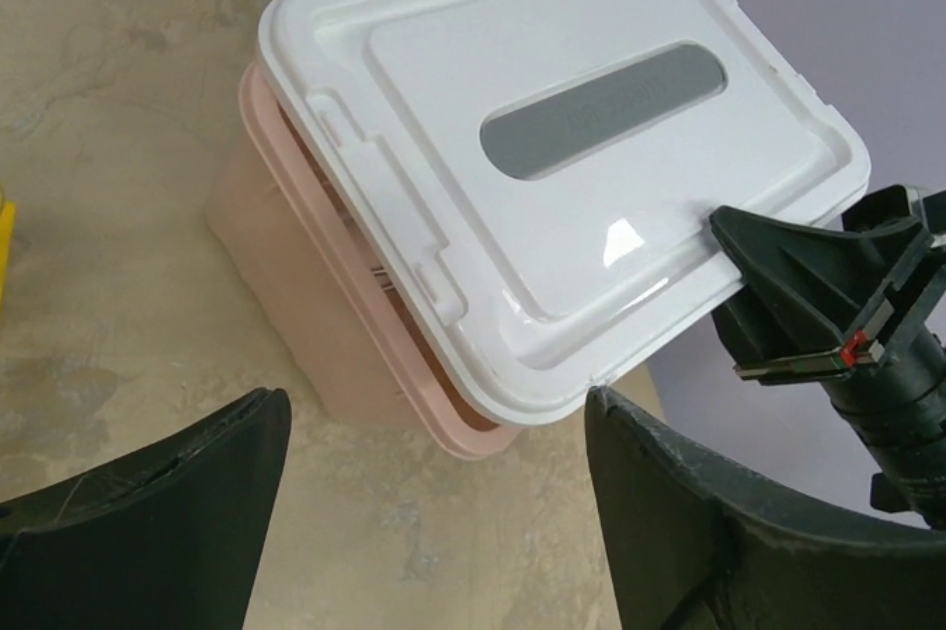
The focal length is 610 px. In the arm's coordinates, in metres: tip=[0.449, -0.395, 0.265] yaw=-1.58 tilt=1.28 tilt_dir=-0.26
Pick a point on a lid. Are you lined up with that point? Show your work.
Lid: at (542, 103)
Spot straight below the gripper: (157, 467)
Offset right in the image ≈ 0.085 m
Offset up in the image ≈ 0.155 m
Image right, in the arm's axes = (cos(yaw), sin(yaw)) = (cos(-1.58), sin(-1.58)) = (-0.009, -1.000)
Image up, in the arm's axes = (-sin(yaw), cos(yaw)) = (1.000, -0.009)
Move = offset right × image right + offset up × image up = 0.085 × (-0.009, -1.000) + 0.155 × (1.000, -0.009) = (0.154, -0.086) m
New position = tip + move = (0.449, -0.395) + (0.154, -0.086) = (0.603, -0.481) m
Length of the move = √(0.154² + (-0.086)²) = 0.176 m
Lined up (within 0.02 m)? 0.176 ≥ 0.02, so no
